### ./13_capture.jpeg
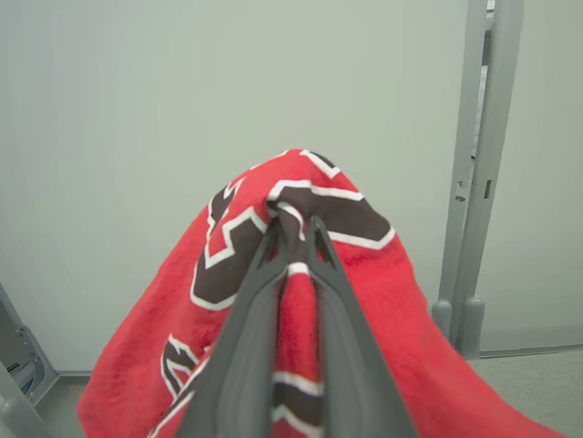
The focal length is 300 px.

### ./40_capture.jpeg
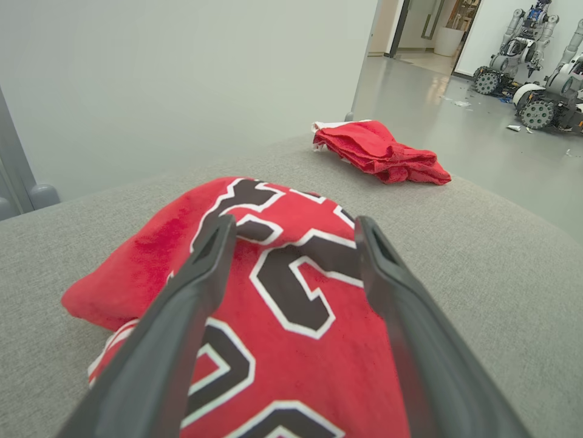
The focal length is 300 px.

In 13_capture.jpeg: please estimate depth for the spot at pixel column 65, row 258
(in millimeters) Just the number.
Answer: 621
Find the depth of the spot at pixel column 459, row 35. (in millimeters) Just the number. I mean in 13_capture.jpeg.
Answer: 416
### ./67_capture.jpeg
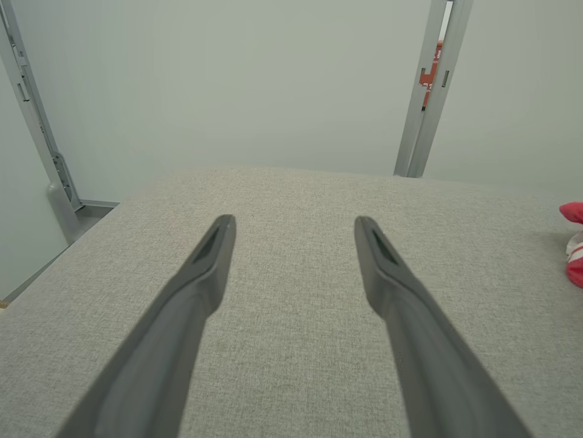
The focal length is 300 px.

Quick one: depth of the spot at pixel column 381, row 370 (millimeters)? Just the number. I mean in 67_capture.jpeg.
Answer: 205
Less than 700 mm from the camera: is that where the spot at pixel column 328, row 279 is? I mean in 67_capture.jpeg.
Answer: Yes.
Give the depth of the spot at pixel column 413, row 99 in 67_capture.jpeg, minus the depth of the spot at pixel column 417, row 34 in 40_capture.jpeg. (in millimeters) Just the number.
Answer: -3471
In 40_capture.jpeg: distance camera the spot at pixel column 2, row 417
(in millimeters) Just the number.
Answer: 144
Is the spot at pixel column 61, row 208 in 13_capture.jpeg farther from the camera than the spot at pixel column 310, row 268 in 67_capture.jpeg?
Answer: Yes.
